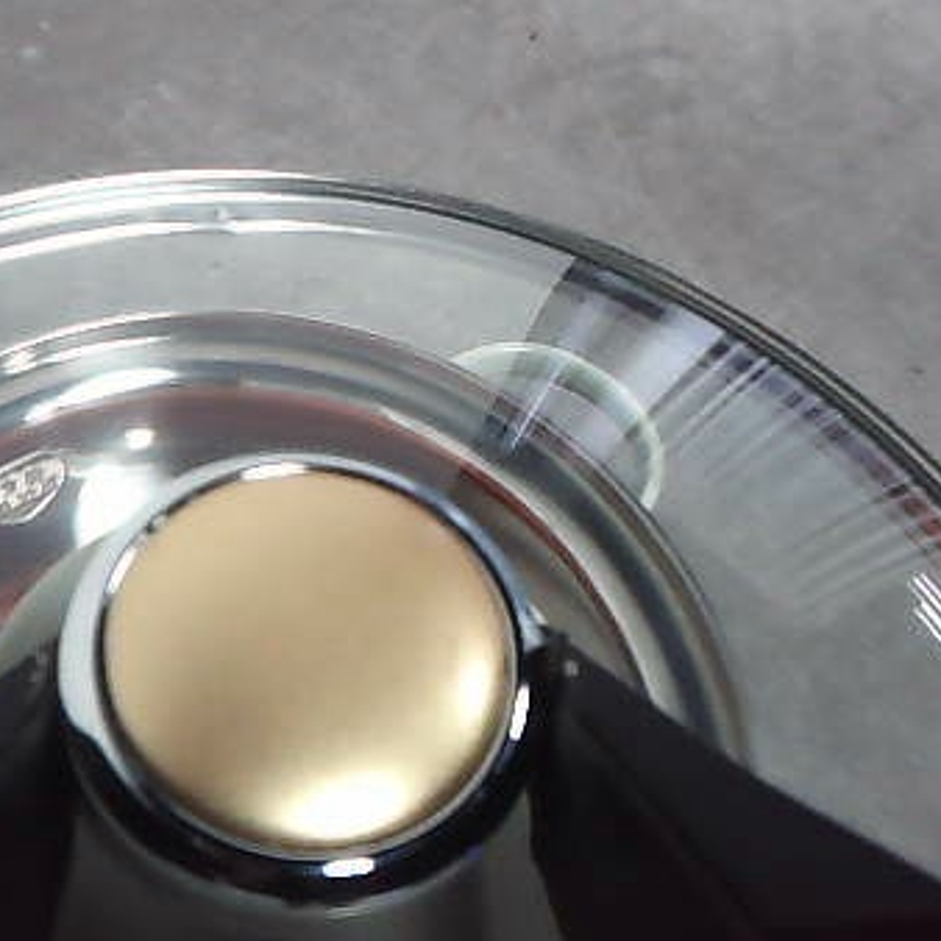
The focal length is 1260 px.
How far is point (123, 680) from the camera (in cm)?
10.8
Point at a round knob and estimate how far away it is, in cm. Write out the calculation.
Location: (310, 638)
Edges: (167, 515), (455, 803)
Apparent span = sqrt((455 - 167)^2 + (803 - 515)^2) = 407 px
Physical span: about 3.7 cm
Depth = focal length * physical span / apparent span = 1260 * 3.7 / 407 = 11.5 cm
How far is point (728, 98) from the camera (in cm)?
63.5
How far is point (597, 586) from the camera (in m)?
0.20
